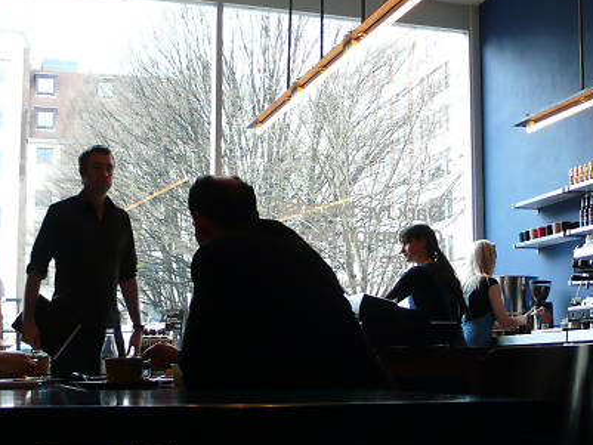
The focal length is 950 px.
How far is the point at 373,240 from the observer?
821cm

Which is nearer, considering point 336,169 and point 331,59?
point 331,59

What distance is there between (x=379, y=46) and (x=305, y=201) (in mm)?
1616

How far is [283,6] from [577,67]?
243 cm

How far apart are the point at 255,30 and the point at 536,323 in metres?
3.31

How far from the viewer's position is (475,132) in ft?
28.8

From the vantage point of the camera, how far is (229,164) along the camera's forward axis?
314 inches

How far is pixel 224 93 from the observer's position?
7.97 m

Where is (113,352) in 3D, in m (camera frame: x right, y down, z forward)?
(-0.56, 0.40, 2.87)

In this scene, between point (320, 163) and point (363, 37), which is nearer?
point (363, 37)

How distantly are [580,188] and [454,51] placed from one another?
2.30 metres

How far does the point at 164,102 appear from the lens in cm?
776

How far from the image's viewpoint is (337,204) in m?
8.16

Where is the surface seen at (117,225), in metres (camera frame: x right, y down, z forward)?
(-0.84, 0.01, 4.44)

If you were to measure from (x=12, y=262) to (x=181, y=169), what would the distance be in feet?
5.14

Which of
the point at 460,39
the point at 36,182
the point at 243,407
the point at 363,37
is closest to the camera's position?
the point at 243,407

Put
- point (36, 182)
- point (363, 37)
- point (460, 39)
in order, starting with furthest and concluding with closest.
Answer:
point (460, 39) → point (36, 182) → point (363, 37)

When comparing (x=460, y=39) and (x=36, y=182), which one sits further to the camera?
(x=460, y=39)

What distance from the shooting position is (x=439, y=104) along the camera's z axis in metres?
8.74

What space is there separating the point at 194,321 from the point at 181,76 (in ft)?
19.8

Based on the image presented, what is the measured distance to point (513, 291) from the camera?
24.6 feet

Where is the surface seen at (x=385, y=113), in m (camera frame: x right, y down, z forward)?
(0.77, -0.96, 8.45)

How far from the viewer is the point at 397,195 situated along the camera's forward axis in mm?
8407
